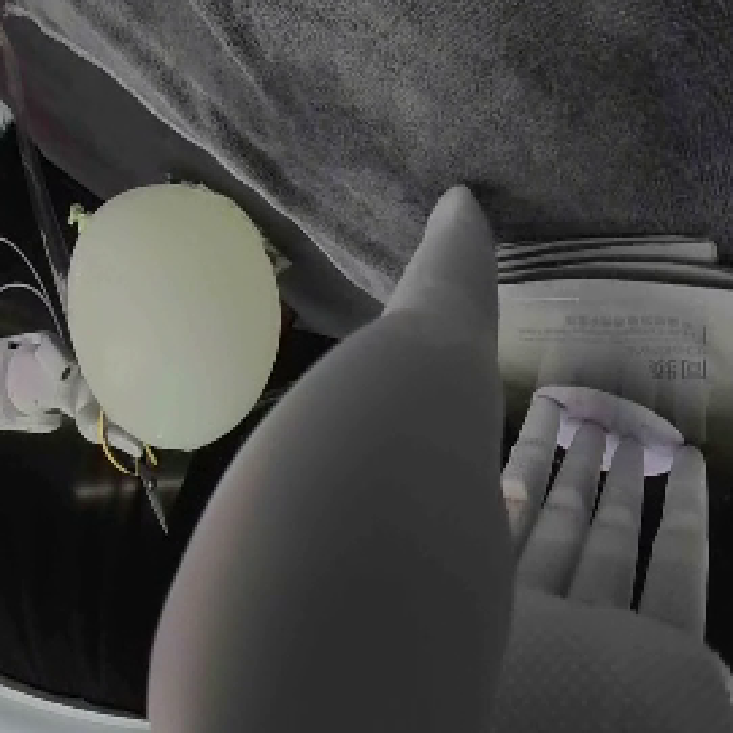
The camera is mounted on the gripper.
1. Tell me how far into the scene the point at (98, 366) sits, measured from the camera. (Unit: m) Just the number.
0.229
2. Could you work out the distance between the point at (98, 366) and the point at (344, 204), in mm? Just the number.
198
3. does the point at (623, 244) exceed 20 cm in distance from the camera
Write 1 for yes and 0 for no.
0
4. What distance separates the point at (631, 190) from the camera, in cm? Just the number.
7.9
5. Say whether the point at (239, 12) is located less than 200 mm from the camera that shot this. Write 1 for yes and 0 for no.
1
